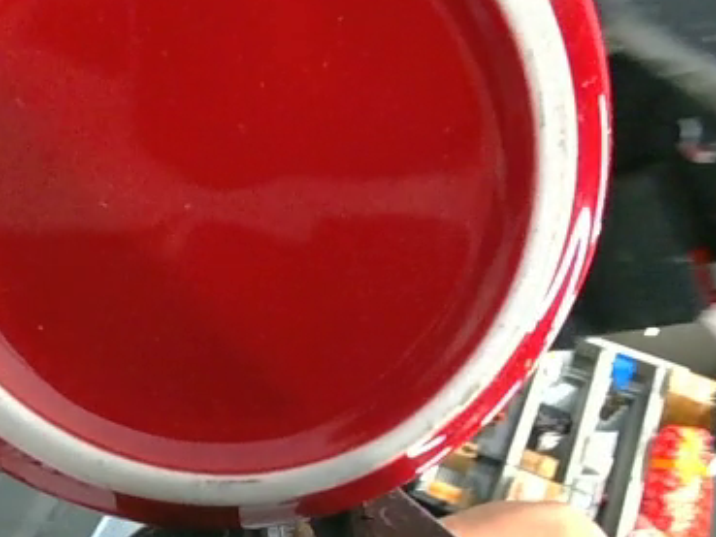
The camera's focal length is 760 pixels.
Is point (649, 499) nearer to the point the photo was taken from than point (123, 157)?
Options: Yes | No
No

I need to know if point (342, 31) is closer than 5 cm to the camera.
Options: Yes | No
No

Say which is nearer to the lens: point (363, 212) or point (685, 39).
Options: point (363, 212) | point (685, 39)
point (363, 212)

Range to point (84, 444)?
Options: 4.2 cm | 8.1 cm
8.1 cm

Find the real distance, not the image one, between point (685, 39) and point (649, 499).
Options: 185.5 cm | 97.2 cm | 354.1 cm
354.1 cm

